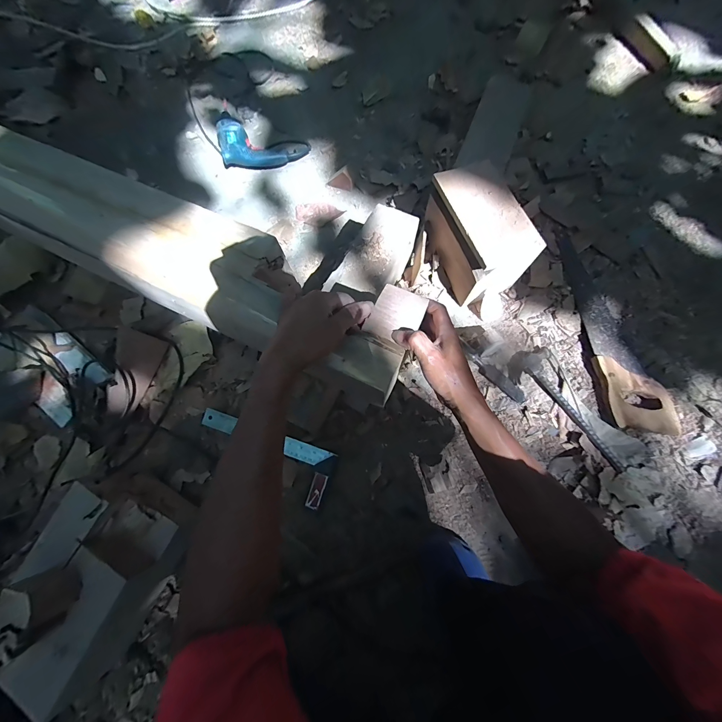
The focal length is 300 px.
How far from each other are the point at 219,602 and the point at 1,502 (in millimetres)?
758

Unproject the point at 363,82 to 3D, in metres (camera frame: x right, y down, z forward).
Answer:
(0.007, -0.874, 0.955)

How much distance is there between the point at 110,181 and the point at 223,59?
850 millimetres

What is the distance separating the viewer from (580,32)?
3.221 ft

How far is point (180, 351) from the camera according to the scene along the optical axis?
0.690 metres

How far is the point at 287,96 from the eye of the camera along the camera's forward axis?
95.7cm

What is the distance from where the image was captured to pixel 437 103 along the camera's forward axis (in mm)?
911

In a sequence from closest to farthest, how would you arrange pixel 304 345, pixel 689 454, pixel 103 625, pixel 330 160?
pixel 304 345
pixel 103 625
pixel 689 454
pixel 330 160

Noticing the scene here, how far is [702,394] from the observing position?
631mm

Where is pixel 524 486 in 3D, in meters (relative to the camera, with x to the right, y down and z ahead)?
(0.177, 0.137, 0.331)

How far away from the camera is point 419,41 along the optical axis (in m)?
1.006

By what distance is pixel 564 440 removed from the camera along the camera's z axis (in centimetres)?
61.5

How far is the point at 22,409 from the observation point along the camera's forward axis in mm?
679

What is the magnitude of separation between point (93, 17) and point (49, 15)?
0.172 m

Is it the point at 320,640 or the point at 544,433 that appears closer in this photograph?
the point at 320,640

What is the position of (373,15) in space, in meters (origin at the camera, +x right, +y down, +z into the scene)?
(0.041, -1.172, 1.035)

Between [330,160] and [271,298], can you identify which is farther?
[330,160]

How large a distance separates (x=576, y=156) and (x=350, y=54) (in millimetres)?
771

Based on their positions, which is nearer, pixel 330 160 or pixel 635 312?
pixel 635 312

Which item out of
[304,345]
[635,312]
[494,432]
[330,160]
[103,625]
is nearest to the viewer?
[304,345]

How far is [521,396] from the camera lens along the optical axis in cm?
65.1

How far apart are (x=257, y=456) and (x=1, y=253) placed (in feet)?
3.134

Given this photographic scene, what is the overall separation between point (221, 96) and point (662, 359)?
1383 millimetres
